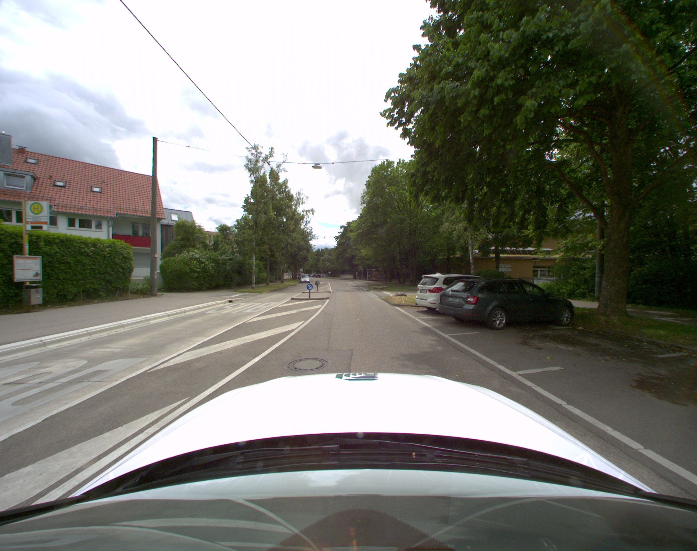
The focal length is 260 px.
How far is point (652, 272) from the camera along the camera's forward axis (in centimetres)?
1221

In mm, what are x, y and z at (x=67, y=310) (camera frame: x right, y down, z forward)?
(-10791, 1367, 9861)

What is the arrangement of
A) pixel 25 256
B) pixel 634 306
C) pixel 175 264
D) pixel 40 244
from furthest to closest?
pixel 175 264, pixel 634 306, pixel 40 244, pixel 25 256

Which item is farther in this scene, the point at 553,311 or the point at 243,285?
the point at 243,285

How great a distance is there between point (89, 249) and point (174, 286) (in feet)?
23.8

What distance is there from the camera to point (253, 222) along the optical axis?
22297mm

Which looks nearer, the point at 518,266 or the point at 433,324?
the point at 433,324

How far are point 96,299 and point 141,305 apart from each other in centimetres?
274

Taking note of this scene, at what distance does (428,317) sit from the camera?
9272 mm

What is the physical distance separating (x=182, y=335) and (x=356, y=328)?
460 cm

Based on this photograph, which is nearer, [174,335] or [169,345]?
[169,345]

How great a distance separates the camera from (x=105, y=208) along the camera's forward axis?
21870mm

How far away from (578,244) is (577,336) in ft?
51.8

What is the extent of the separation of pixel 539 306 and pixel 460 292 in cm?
252

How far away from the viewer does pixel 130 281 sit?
1433 cm

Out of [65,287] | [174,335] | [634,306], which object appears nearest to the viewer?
[174,335]

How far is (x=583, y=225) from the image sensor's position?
18814 millimetres

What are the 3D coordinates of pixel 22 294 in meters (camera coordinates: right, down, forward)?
(-11.98, 0.74, 9.43)

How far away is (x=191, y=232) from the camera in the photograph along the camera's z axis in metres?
22.5

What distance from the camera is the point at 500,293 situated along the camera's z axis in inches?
300

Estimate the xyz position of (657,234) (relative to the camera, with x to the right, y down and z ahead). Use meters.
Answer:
(19.00, -2.44, 16.30)

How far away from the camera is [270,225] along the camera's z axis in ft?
96.6

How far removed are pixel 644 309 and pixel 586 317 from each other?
5036 millimetres
